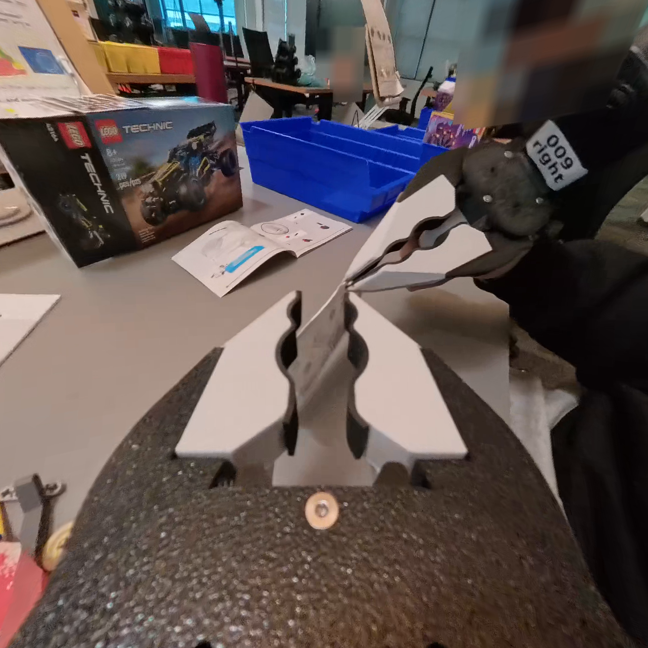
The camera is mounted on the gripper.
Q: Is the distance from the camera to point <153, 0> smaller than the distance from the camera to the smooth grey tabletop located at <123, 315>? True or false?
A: False
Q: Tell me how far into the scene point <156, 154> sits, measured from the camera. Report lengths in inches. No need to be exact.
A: Approximately 13 inches
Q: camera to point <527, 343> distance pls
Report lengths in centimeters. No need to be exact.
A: Approximately 128 centimeters
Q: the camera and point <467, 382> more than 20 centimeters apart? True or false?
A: True
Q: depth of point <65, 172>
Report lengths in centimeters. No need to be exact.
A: Approximately 26 centimeters
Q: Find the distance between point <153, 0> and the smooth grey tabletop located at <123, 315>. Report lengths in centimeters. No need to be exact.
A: Approximately 749 centimeters
